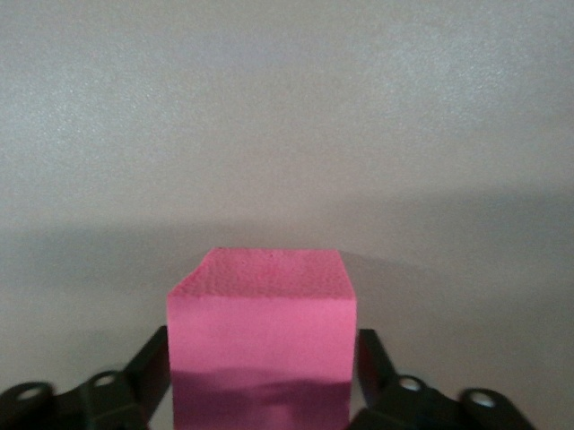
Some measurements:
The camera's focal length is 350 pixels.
Wrist camera up/down from the tool axis toward the held block at (260, 332)	Up
camera depth of the held block at (260, 332)	4.3 in
